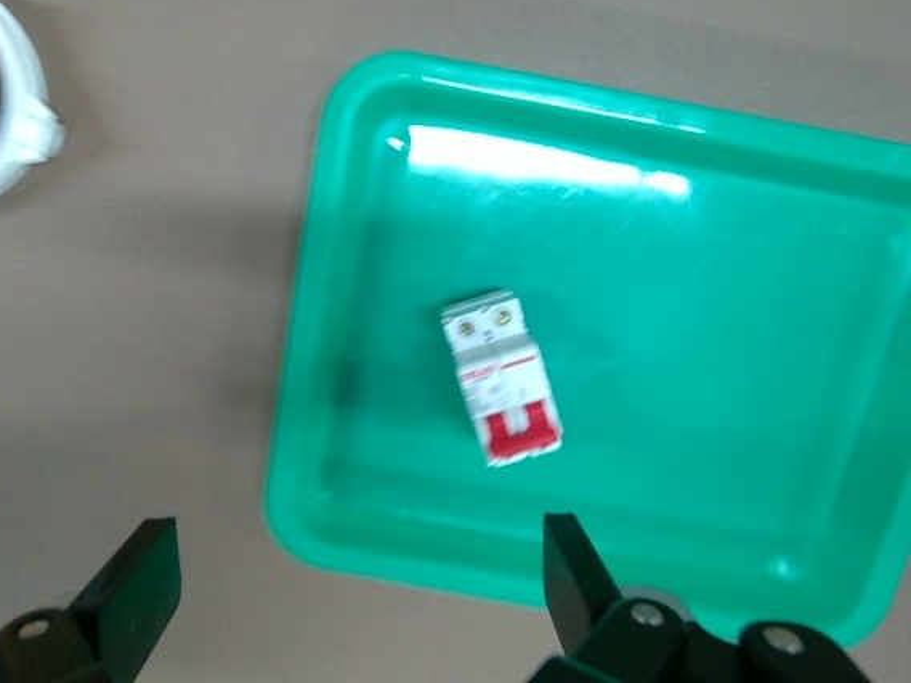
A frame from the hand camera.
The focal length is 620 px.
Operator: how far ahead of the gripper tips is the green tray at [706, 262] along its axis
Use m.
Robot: 0.163
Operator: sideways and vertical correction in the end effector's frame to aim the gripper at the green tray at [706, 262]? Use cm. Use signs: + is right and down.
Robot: [17.1, -6.1]
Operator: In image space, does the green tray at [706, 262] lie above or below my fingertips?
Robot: above
